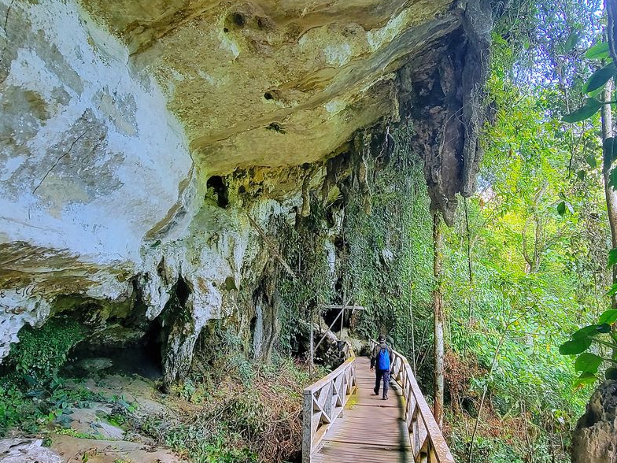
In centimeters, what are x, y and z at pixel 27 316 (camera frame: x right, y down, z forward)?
(-329, 99, 488)

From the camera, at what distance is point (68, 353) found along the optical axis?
7.27 meters

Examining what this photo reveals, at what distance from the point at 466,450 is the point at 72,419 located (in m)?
7.62

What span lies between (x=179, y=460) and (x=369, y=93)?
6.18 metres

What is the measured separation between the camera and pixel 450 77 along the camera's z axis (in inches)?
246

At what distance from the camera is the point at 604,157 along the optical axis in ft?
5.46

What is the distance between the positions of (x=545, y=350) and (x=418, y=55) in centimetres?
759

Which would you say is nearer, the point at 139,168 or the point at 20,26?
the point at 20,26

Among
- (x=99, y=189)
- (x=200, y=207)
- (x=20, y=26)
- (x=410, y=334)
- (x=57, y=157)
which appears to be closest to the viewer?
(x=20, y=26)

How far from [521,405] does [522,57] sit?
8284 millimetres

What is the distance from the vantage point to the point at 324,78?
4.64 meters

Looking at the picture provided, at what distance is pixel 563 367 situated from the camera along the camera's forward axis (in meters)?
8.61

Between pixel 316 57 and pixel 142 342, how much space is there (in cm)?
720

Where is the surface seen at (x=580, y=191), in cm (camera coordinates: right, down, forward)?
(332, -49, 439)

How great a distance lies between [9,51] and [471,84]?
5575 mm

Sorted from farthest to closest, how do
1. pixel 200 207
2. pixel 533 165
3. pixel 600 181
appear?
pixel 200 207
pixel 533 165
pixel 600 181

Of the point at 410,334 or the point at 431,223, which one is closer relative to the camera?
the point at 431,223

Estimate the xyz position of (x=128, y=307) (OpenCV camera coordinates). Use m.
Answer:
(-3.26, 1.38, 7.41)

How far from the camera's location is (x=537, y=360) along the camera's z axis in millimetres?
9142

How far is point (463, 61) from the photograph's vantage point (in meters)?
5.95

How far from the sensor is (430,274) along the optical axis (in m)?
11.7

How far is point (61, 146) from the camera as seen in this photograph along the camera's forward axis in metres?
2.94

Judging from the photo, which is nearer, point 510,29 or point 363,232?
point 510,29
